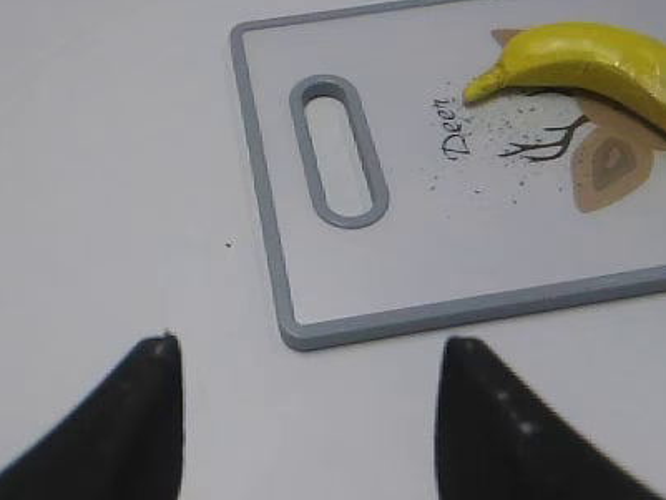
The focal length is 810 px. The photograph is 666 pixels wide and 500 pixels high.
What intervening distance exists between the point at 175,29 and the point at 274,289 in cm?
20.5

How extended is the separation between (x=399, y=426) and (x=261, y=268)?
0.331ft

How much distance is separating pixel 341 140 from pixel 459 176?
68mm

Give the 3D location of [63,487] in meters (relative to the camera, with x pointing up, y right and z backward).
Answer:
(-0.023, -0.026, -0.080)

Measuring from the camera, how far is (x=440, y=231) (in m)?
0.409

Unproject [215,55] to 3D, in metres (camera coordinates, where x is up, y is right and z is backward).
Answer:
(0.118, -0.072, -0.486)

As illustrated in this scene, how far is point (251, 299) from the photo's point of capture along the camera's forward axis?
1.289 ft

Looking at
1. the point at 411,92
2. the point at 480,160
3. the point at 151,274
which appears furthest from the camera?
the point at 411,92

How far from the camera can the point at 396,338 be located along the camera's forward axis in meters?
0.384

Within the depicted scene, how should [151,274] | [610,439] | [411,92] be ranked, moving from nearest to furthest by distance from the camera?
[610,439] → [151,274] → [411,92]

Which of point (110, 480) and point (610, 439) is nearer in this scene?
point (110, 480)

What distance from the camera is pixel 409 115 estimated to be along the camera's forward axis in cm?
45.3

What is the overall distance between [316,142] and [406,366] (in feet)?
0.455

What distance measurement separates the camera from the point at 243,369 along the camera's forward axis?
0.373 meters

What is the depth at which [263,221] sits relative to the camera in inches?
16.28

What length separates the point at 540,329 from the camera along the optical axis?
0.388 meters

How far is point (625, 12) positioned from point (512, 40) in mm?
96

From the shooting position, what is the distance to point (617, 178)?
42.8 centimetres

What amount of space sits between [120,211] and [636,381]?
0.260m

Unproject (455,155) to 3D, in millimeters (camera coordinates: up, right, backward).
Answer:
(51, 66, -436)

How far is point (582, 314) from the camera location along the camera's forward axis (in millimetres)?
393

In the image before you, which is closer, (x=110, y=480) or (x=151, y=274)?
(x=110, y=480)

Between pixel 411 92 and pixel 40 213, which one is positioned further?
pixel 411 92
